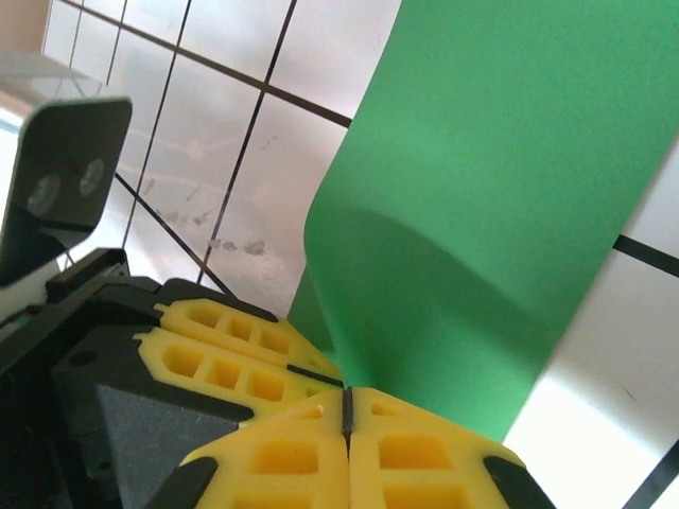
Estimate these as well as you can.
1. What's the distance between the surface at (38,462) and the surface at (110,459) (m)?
Approximately 0.016 m
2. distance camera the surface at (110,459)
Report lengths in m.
Approximately 0.108 m
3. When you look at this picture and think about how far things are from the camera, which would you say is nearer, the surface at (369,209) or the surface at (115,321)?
The surface at (115,321)
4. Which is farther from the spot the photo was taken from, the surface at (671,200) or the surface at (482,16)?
The surface at (482,16)
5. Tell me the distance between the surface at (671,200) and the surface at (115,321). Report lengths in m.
Approximately 0.151 m
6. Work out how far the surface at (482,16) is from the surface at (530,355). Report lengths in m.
Approximately 0.107 m
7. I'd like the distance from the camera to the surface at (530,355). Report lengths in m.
Approximately 0.120 m
